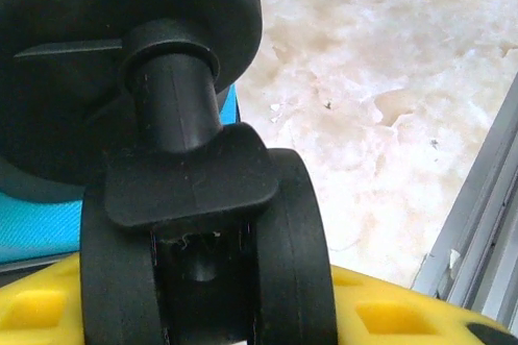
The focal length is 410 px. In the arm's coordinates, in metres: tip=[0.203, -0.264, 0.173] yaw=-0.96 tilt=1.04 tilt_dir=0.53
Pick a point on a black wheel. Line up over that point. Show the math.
Black wheel: pixel (294, 339)
Going straight down, the gripper lands at: (215, 279)
Error right in the picture: about 0.008 m
Error up in the picture: about -0.015 m
Picture right, in the arm's axes = (cos(yaw), sin(yaw)) = (cos(-0.96), sin(-0.96)) = (0.574, -0.819)
Picture up, in the arm's axes = (-sin(yaw), cos(yaw)) = (0.819, 0.574)
Move = error right * picture right + error up * picture up = 0.008 * (0.574, -0.819) + (-0.015) * (0.819, 0.574) = (-0.008, -0.015) m
New position = tip + move = (0.203, -0.264) + (-0.008, -0.015) = (0.195, -0.279) m
Length of the move = sqrt((-0.008)^2 + (-0.015)^2) = 0.017 m
Lined up to begin with (within 0.02 m)? 0.017 < 0.02, so yes
